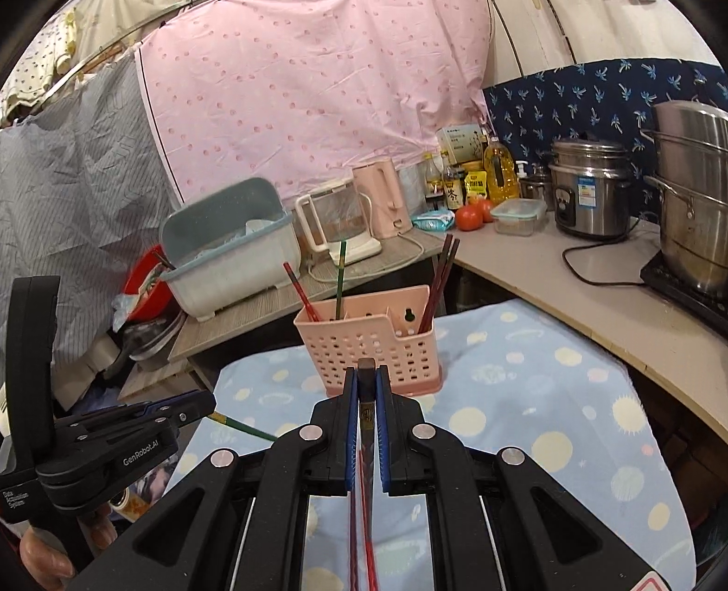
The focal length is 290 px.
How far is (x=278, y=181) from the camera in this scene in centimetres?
89.2

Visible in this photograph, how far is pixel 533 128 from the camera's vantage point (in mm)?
842

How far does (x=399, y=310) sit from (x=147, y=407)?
13.40 inches

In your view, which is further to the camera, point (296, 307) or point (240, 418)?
point (296, 307)

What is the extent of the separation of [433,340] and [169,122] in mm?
1034

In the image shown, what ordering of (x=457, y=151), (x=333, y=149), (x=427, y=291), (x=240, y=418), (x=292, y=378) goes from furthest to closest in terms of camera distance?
(x=457, y=151) > (x=333, y=149) > (x=292, y=378) > (x=240, y=418) > (x=427, y=291)

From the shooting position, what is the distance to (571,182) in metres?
0.542

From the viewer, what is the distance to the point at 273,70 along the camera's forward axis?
2.349ft

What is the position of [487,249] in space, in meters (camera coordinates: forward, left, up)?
(0.694, -0.320, 0.122)

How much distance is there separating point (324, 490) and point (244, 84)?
1071mm

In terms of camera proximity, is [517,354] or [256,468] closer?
[256,468]

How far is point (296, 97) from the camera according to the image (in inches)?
30.97

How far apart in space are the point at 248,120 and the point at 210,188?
0.261 meters

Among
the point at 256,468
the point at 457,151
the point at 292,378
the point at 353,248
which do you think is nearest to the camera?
the point at 256,468

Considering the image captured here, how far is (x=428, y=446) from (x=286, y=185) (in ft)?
3.210

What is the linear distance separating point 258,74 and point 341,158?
0.442 metres

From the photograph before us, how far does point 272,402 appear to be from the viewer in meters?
0.468

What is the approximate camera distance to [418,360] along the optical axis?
380mm

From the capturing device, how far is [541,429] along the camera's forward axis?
0.908 ft

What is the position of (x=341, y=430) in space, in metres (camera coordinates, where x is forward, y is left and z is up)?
(0.077, 0.007, -0.039)

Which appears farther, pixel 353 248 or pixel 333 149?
pixel 333 149

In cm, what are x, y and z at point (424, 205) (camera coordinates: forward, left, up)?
(107.3, -23.7, 35.2)

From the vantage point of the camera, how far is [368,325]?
0.360 metres
